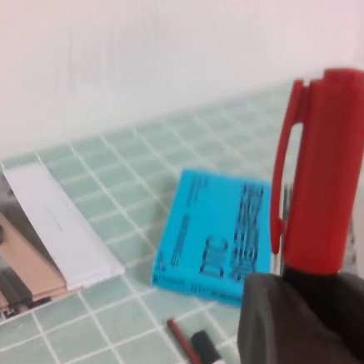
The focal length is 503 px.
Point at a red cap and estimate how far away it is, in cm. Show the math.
Position in the image: (324, 171)
Edges: (297, 270), (337, 68)
Size in the image = sqrt((337 - 297)^2 + (270 - 68)^2) = 206 px
Real size: about 4.2 cm
Distance = focal length * real size / size in the image = 503 * 4.2 / 206 = 10.3 cm
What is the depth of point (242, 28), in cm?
71.1
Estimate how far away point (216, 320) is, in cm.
46.5
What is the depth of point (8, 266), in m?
0.491
